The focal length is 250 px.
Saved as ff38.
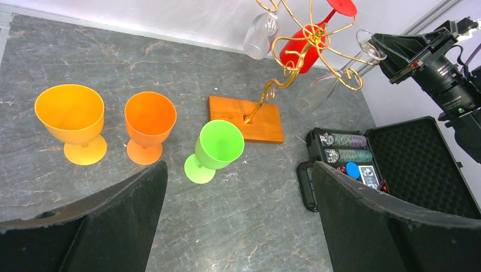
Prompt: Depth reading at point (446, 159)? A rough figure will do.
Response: About 714 millimetres.

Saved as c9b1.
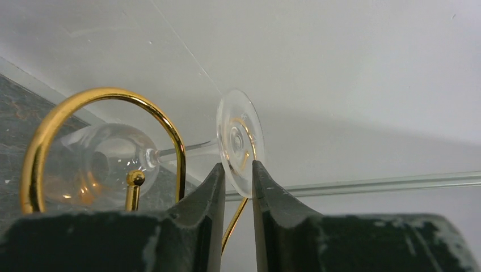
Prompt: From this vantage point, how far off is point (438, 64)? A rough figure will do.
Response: About 317 millimetres.

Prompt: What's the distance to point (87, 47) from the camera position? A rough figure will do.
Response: About 316 millimetres.

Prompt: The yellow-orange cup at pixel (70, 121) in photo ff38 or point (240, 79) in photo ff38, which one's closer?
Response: The yellow-orange cup at pixel (70, 121) in photo ff38.

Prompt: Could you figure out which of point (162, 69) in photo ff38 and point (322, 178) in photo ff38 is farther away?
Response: Point (162, 69) in photo ff38.

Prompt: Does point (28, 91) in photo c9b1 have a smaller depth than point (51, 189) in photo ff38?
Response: Yes.

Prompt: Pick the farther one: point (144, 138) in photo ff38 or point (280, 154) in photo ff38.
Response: Point (280, 154) in photo ff38.

